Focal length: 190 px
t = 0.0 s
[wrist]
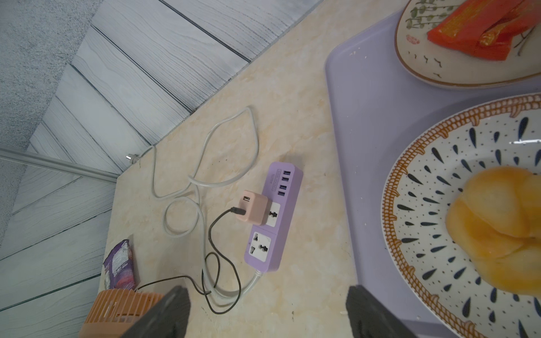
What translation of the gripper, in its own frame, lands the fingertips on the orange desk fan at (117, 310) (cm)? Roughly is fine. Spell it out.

Twenty-five centimetres to the left, twenty-three centimetres down, twelve centimetres forward.

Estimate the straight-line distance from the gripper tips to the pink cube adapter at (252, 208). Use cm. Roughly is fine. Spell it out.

Nineteen centimetres.

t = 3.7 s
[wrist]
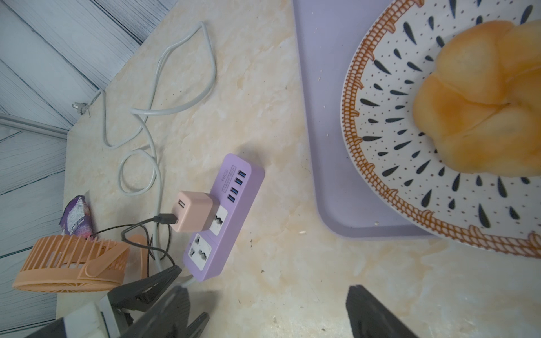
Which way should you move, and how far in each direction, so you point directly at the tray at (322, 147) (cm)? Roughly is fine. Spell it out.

Six centimetres to the right, two centimetres up.

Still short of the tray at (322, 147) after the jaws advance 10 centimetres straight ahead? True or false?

True.

